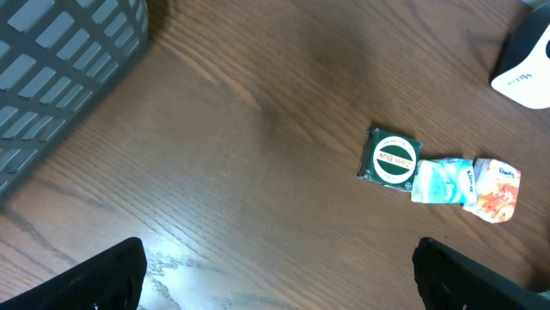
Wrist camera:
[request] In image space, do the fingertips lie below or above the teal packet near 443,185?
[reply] In the frame, the fingertips are below the teal packet near 443,185.
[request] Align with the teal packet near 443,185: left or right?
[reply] With the gripper as reference, the teal packet near 443,185 sits to the right.
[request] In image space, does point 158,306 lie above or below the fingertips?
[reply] In the picture, point 158,306 is below the fingertips.
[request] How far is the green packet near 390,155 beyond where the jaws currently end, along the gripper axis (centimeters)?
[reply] Only counting the approach direction, the green packet near 390,155 is forward of the fingertip plane by 22.6 centimeters.
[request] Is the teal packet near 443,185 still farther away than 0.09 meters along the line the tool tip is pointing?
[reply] yes
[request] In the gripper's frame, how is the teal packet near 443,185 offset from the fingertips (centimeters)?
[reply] In the end effector's own frame, reaching the teal packet near 443,185 takes a move of 20.0 centimeters right, 10.6 centimeters down and 21.3 centimeters forward.
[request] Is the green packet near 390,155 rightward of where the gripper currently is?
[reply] yes
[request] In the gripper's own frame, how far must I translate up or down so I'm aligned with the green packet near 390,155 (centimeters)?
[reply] The up/down offset of the green packet near 390,155 from the tool axis, in the gripper's own frame, is 7.3 centimeters down.
